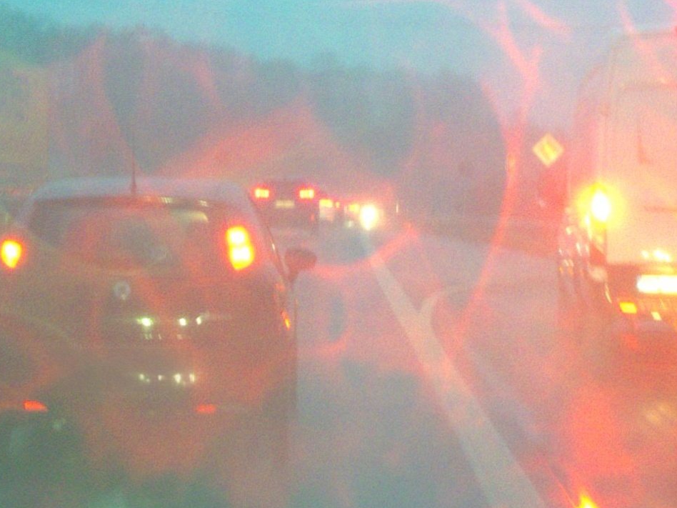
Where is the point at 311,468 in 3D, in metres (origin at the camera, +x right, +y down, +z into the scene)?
(-0.12, 0.97, 11.17)

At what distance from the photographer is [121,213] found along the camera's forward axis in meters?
11.2

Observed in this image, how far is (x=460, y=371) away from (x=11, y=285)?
7683mm

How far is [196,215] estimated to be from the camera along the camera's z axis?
11.5m

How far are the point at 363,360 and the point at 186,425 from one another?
0.88m

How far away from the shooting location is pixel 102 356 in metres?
11.1

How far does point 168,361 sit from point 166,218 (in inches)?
25.7

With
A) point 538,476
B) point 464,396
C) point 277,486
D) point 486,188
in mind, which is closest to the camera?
point 277,486

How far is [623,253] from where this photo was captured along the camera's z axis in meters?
19.1

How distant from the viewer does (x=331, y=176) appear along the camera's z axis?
6075 centimetres

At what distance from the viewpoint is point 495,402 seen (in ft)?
52.7

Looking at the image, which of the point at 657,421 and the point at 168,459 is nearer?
the point at 168,459

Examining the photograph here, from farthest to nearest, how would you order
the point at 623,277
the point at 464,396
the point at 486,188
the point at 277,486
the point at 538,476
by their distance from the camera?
the point at 486,188 → the point at 623,277 → the point at 464,396 → the point at 538,476 → the point at 277,486

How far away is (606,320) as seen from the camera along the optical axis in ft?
62.1

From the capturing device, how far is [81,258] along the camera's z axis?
36.6 ft

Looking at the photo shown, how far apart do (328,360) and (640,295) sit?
316 inches

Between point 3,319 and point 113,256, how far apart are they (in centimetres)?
57

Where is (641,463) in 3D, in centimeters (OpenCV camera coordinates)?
(234, 160, 1897)

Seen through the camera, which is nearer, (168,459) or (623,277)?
(168,459)

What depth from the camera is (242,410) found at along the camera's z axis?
36.5 feet

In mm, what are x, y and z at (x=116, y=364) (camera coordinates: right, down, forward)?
(-1009, 500, 11093)

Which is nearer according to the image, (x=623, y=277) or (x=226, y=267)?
(x=226, y=267)

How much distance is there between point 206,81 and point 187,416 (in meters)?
1.51
